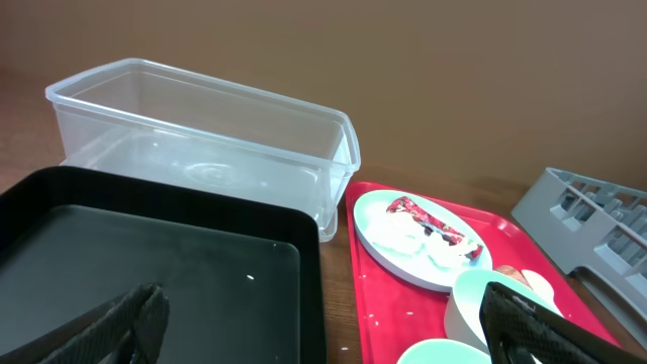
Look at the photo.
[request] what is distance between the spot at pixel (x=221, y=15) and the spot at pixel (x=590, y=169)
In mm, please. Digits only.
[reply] 757
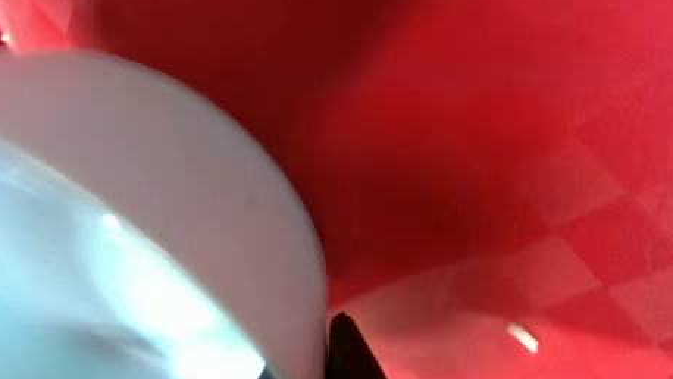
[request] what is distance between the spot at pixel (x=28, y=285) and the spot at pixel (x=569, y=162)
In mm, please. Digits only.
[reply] 133
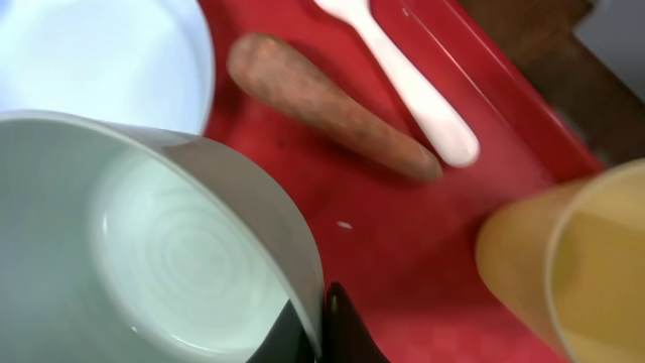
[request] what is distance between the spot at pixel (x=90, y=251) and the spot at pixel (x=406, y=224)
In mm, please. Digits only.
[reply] 147
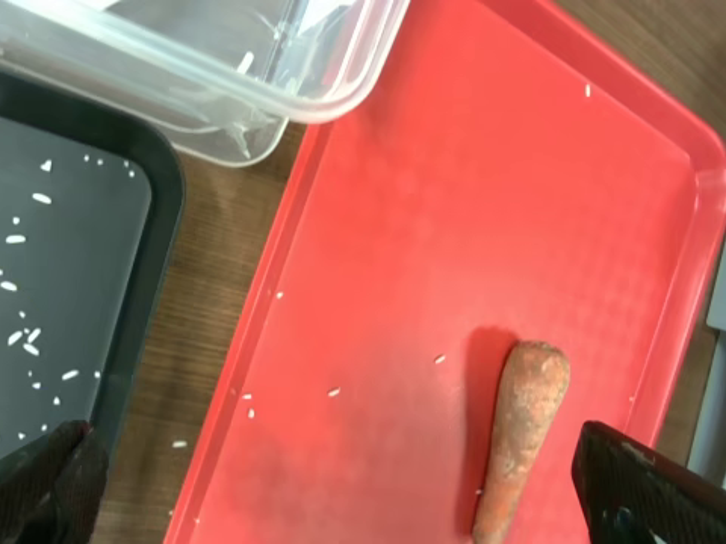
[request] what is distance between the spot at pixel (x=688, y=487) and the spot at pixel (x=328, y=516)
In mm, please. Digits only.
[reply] 217
